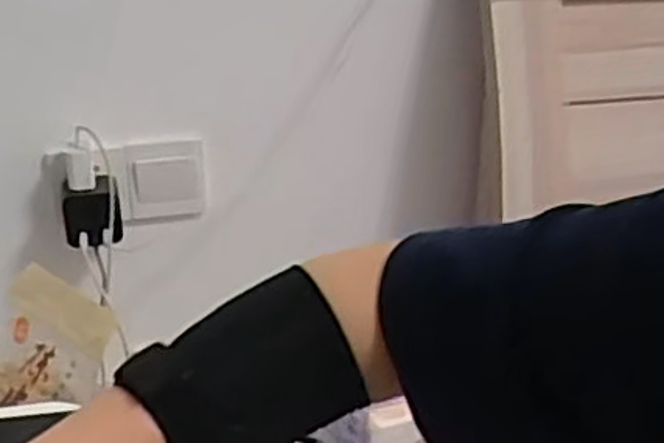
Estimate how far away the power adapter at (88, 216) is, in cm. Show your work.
Edge pixels: (97, 174), (97, 247)
Actual size ~ 7.9 cm
Size in pixels = 247 - 174 = 73 px
Focal length ~ 920 px
Depth = focal length * actual size / size in pixels = 920 * 7.9 / 73 = 99.6 cm
